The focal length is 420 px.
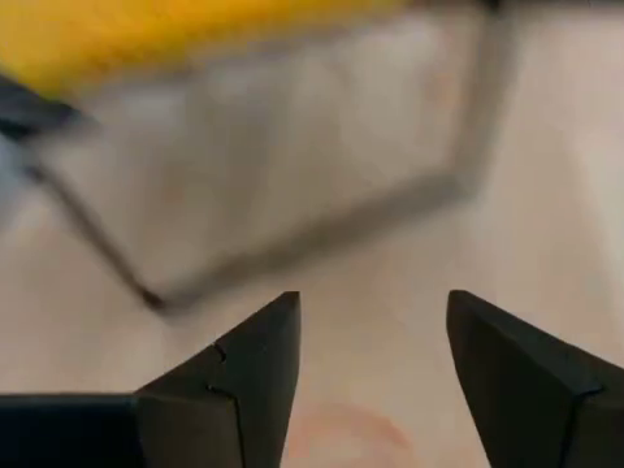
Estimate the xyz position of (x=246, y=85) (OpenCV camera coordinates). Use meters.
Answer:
(-0.061, -0.140, 0.398)

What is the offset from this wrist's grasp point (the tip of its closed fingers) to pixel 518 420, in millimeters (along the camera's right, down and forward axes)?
(20, 13, -38)

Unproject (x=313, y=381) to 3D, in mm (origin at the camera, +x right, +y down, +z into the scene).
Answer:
(1, 78, 220)

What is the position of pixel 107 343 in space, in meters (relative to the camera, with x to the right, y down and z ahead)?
(-0.118, 0.064, 0.247)

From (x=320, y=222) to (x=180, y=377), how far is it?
0.226m

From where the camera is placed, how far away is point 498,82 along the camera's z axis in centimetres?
36.2

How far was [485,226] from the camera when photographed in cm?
26.9

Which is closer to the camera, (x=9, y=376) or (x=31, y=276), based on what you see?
(x=9, y=376)

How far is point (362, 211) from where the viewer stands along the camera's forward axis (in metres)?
0.288

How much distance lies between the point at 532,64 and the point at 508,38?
4.9cm

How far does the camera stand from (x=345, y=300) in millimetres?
246

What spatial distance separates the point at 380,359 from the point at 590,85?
30.8 centimetres

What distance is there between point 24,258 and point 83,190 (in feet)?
0.215

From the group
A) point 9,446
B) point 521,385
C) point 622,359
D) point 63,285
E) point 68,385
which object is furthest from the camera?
point 63,285

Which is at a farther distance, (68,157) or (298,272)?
(68,157)

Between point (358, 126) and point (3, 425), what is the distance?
0.331 metres

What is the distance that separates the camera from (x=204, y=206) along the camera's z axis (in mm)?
307

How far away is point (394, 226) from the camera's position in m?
0.277

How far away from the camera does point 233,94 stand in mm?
390

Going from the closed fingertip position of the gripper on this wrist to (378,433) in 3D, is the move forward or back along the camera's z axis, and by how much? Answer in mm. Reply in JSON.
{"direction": "forward", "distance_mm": 92}

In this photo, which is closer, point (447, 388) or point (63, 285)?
point (447, 388)

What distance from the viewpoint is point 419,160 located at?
31.3 centimetres

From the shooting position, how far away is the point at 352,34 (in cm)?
43.6

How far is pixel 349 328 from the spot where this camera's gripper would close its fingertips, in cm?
13.2

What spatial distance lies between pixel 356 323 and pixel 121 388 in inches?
5.23

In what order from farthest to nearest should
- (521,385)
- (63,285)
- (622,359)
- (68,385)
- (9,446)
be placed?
(63,285) → (68,385) → (622,359) → (521,385) → (9,446)

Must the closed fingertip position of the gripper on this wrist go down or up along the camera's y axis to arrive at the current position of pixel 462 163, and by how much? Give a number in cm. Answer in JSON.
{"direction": "up", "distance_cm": 7.2}
